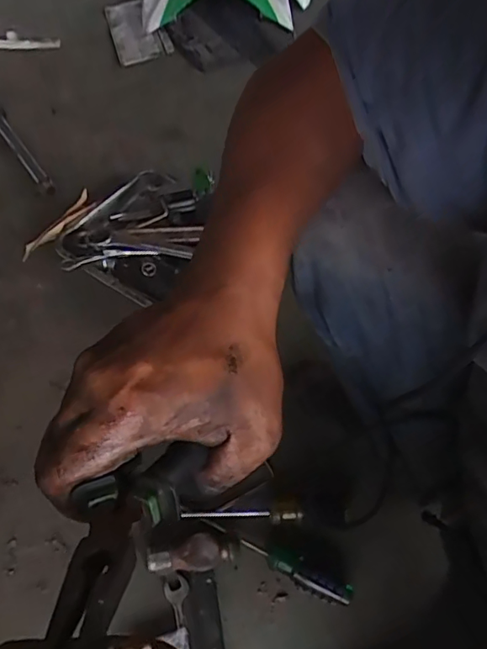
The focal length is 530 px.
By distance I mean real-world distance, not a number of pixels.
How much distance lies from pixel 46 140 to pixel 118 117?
16.6 centimetres

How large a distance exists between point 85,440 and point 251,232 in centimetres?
13.1

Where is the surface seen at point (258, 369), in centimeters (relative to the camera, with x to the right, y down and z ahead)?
(0.7, 2.1, 24.1)

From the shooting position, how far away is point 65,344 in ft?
2.640

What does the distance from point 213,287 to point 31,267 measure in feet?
2.363

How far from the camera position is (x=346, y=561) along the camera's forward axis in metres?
0.639

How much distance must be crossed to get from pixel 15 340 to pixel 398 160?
2.157ft

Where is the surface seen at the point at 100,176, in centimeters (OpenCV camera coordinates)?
(-29.9, -30.7, 111.4)

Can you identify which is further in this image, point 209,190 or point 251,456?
point 209,190

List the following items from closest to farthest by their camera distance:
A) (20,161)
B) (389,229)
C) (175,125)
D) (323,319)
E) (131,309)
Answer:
1. (389,229)
2. (323,319)
3. (131,309)
4. (20,161)
5. (175,125)

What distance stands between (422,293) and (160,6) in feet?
3.896

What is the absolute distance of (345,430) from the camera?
744 millimetres

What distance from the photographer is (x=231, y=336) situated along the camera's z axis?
0.786 feet

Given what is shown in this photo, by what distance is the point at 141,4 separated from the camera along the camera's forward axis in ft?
4.442

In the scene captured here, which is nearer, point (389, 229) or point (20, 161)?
point (389, 229)

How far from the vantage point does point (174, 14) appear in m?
1.288

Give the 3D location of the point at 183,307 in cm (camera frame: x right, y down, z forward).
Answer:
(-2.8, -0.8, 25.0)

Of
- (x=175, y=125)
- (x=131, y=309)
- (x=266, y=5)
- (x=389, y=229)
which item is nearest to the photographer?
(x=389, y=229)

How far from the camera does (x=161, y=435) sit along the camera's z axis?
0.216m

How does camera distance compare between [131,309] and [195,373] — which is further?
[131,309]

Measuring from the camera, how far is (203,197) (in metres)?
0.908

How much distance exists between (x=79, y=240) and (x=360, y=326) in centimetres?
59.5

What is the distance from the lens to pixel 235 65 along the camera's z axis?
1.303m
